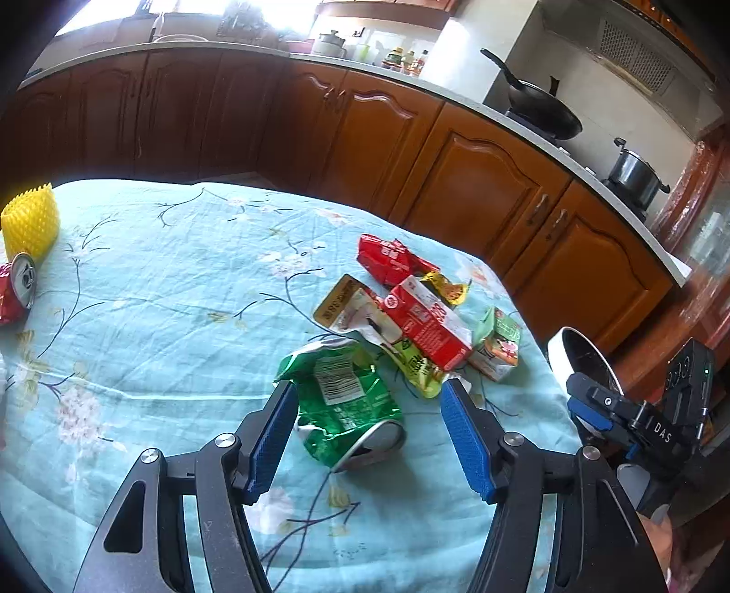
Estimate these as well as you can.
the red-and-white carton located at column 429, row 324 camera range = 10 inches
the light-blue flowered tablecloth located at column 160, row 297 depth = 8 inches
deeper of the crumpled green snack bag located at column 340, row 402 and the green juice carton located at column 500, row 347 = The green juice carton
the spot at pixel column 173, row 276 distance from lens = 9 inches
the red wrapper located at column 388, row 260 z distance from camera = 12 inches
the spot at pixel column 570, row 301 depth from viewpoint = 28 inches
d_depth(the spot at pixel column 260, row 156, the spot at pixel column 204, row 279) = 40 inches
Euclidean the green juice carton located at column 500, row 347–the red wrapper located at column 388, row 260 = 6 inches
